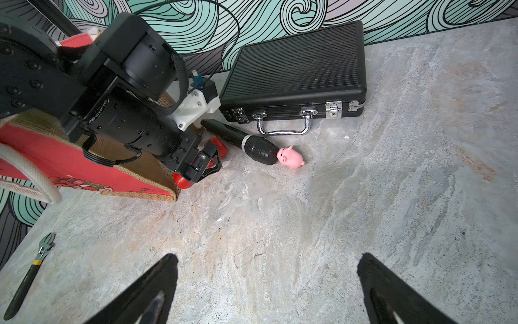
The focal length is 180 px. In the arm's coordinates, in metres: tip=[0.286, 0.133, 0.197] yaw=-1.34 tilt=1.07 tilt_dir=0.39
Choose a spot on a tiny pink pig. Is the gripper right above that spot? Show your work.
Tiny pink pig: pixel (290, 158)
Spot straight below the gripper: (305, 280)
Gap right in the image ≈ -0.002 m
Gap up in the image ≈ 0.170 m
Image right, in the arm's axes = (cos(yaw), sin(yaw)) = (cos(-1.34), sin(-1.34)) = (0.229, -0.973)
Image up, in the arm's axes = (-sin(yaw), cos(yaw)) = (0.973, 0.229)
Move = gap right * image right + gap up * image up = -0.002 * (0.229, -0.973) + 0.170 * (0.973, 0.229) = (0.165, 0.041) m
Target = tip + move = (0.286, 0.133) + (0.165, 0.041) = (0.451, 0.174) m
Length of the move = sqrt(0.165^2 + 0.041^2) = 0.170 m
Lined up (within 0.02 m)? 0.170 >= 0.02, so no
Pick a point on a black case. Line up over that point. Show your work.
Black case: pixel (292, 74)
Spot straight below the gripper: (305, 280)
Gap right in the image ≈ 0.021 m, after correcting for the viewing angle (in raw pixels, the point is left of the landing spot)
Gap up in the image ≈ 0.334 m
Image right, in the arm's axes = (cos(yaw), sin(yaw)) = (cos(-1.34), sin(-1.34)) = (0.229, -0.973)
Image up, in the arm's axes = (-sin(yaw), cos(yaw)) = (0.973, 0.229)
Move = gap right * image right + gap up * image up = 0.021 * (0.229, -0.973) + 0.334 * (0.973, 0.229) = (0.330, 0.056) m
Target = tip + move = (0.286, 0.133) + (0.330, 0.056) = (0.616, 0.189) m
Length of the move = sqrt(0.330^2 + 0.056^2) = 0.335 m
Already lined up (within 0.02 m)? 0.335 >= 0.02, so no
